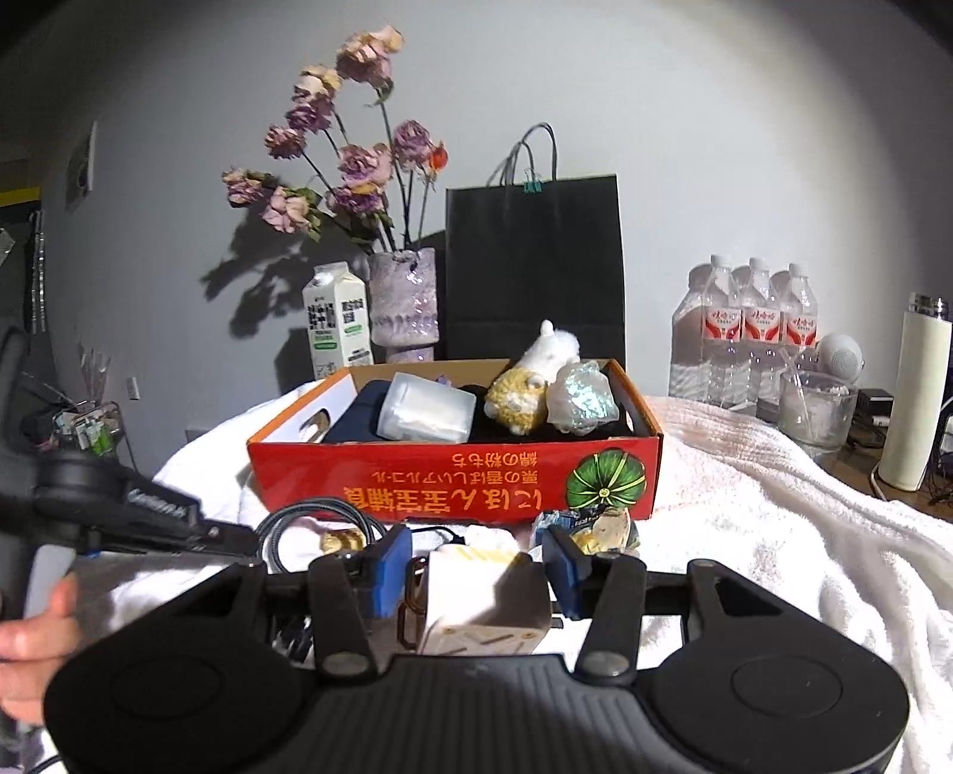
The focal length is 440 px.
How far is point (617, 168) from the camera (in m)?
0.555
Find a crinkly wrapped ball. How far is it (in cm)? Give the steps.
Pixel: (581, 402)
Endpoints: (548, 409), (610, 387)
Span in pixels = sqrt((610 - 548)**2 + (409 - 387)**2) = 66 px
Real span ~ 5.7 cm
Distance from the camera = focal length * real span / span in pixels = 440 * 5.7 / 66 = 38.0 cm
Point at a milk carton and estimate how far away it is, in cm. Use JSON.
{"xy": [335, 324], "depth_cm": 62.4}
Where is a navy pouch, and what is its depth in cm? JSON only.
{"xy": [358, 411], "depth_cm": 43.9}
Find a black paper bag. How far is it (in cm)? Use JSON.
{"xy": [533, 268], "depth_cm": 56.2}
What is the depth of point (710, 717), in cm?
4.1
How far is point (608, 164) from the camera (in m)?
0.556
